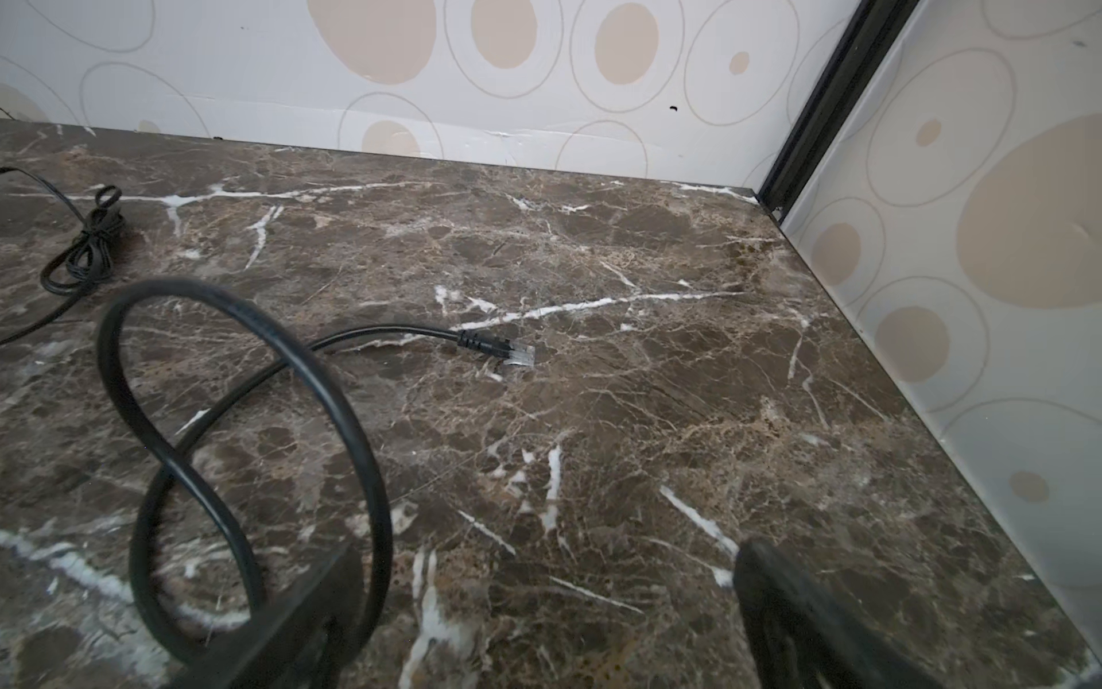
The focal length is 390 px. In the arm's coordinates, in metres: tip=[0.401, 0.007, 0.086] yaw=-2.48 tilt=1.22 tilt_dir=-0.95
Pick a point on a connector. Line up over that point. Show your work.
Connector: pixel (518, 355)
Spot straight below the gripper: (525, 623)
Offset right in the image ≈ -0.008 m
Offset up in the image ≈ 0.124 m
Image right, in the arm's axes = (cos(yaw), sin(yaw)) = (cos(-2.48), sin(-2.48)) = (-0.789, -0.614)
Image up, in the arm's axes = (-sin(yaw), cos(yaw)) = (0.614, -0.789)
Move = offset right * image right + offset up * image up = -0.008 * (-0.789, -0.614) + 0.124 * (0.614, -0.789) = (0.082, -0.093) m
Target = tip + move = (0.401, 0.007) + (0.082, -0.093) = (0.483, -0.086) m
Distance to move = sqrt(0.082^2 + (-0.093)^2) = 0.124 m
Already lined up (within 0.02 m)? 0.124 >= 0.02, so no
